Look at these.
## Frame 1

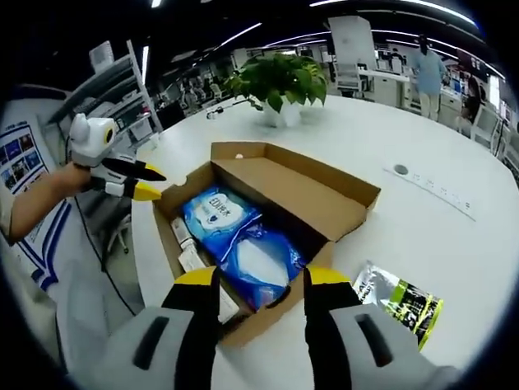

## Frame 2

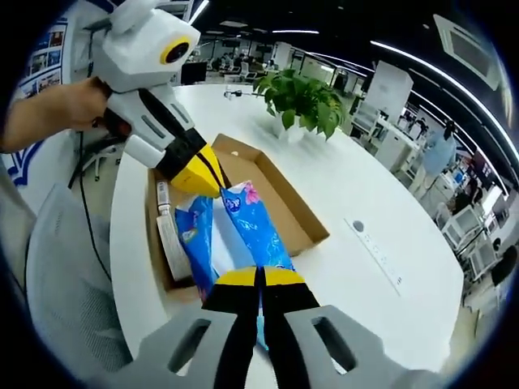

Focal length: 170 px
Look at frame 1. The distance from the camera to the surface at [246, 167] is 33.9 centimeters.
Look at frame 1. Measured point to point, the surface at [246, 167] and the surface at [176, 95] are 625.3 centimeters apart.
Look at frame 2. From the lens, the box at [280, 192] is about 41.8 centimeters away.
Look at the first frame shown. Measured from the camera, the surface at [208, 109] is 142.3 centimeters away.
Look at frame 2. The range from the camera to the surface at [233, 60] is 468.5 centimeters.
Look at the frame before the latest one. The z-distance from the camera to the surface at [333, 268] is 21.7 centimeters.
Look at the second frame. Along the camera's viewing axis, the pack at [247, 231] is 13.8 centimeters out.
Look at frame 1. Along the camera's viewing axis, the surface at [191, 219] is 32.6 centimeters out.
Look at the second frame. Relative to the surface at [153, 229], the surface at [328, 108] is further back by 27.9 centimeters.
